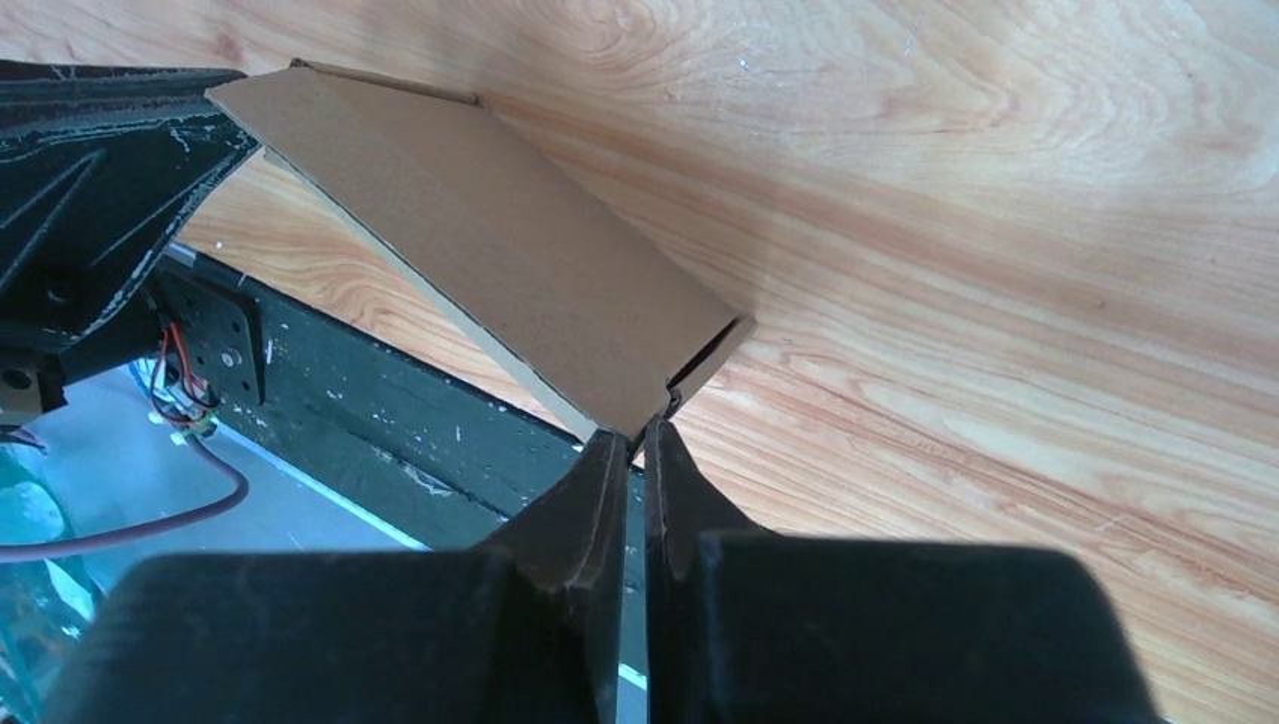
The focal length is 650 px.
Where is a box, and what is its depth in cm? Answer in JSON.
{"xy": [498, 242], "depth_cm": 16.5}
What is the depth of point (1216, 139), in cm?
15.0
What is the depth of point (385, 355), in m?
0.321
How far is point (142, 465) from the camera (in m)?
0.515
